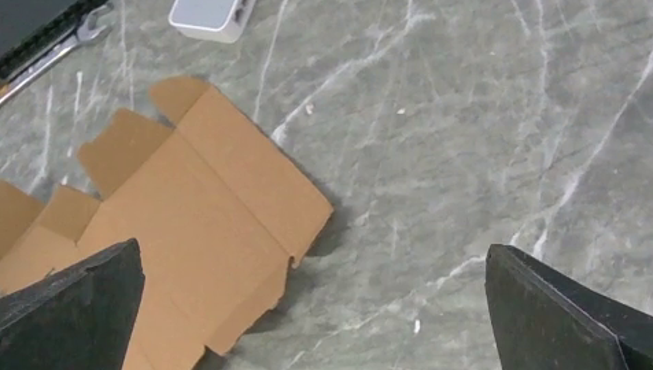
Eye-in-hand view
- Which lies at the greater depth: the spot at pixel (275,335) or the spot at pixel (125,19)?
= spot at pixel (125,19)
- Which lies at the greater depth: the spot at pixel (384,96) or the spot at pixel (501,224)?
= spot at pixel (384,96)
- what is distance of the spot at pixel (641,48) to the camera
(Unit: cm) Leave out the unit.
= 37.5
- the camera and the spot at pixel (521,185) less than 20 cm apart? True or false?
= False
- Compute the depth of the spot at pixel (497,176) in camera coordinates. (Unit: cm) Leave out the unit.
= 39.2
